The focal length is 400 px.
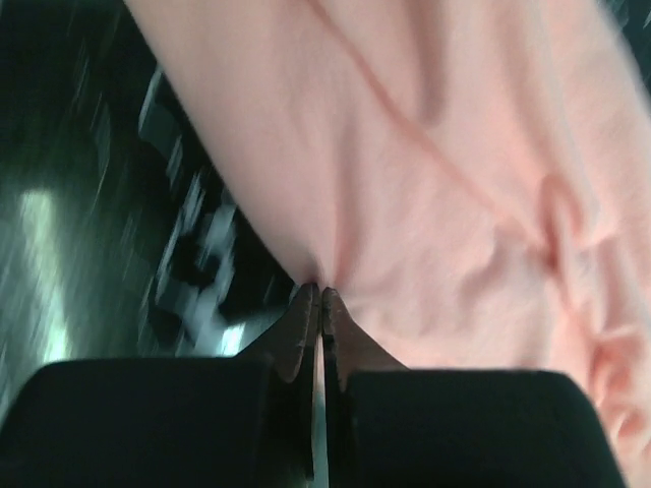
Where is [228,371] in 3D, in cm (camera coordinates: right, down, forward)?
(-0.8, 1.0, 3.3)

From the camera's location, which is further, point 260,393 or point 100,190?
point 100,190

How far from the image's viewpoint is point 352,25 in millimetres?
131

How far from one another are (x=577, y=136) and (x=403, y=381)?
0.626 ft

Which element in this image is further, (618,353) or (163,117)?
(618,353)

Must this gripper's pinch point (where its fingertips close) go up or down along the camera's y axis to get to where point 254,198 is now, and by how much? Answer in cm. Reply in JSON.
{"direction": "up", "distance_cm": 3.6}

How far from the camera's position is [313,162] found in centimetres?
13.8

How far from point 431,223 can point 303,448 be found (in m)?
0.12

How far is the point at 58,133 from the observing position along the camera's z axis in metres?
0.11

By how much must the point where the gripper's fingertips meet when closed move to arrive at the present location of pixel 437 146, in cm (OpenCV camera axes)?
(4.5, -5.9, 0.5)

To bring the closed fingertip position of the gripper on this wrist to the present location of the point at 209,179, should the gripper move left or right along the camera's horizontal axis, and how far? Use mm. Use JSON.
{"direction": "left", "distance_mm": 36}

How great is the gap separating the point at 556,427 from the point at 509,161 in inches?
6.23

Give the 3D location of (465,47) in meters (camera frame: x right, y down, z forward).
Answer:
(0.051, -0.074, 0.145)

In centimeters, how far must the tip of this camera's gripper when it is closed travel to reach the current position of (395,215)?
4.3

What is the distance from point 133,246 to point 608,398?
268 millimetres

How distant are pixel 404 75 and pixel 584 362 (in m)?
0.19

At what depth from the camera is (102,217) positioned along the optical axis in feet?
0.39

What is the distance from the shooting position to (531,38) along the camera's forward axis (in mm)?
154

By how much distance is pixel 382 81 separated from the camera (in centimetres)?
14.0

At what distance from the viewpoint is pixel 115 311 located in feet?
0.42

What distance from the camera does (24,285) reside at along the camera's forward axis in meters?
0.12

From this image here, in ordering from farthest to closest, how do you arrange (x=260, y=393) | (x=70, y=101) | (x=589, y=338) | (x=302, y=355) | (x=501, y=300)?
1. (x=589, y=338)
2. (x=501, y=300)
3. (x=70, y=101)
4. (x=302, y=355)
5. (x=260, y=393)

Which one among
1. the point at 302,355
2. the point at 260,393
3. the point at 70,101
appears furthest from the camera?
the point at 70,101

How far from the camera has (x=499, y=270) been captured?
180mm

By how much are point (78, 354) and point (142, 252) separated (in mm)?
40

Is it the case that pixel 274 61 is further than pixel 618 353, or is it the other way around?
pixel 618 353

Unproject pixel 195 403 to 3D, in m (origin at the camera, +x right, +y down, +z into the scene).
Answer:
(-0.010, 0.012, 0.031)
